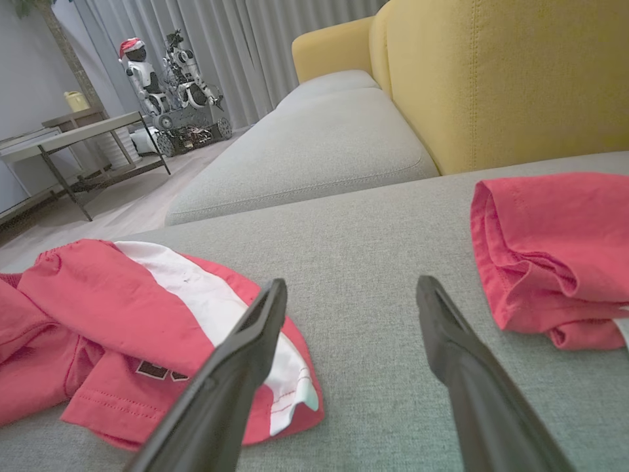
### Checking: how far is the spot at pixel (116, 84) from my camera right now? Give it in cm. A rough figure will do. Format: JSON
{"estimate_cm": 357}

### Checking: how far is the spot at pixel (363, 395) from my camera right now? Give it in cm. A rough figure will do. Format: JSON
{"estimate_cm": 16}

### Checking: how far is the spot at pixel (301, 304) from my camera right now? Give it in cm. A rough figure will do. Format: JSON
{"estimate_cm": 23}

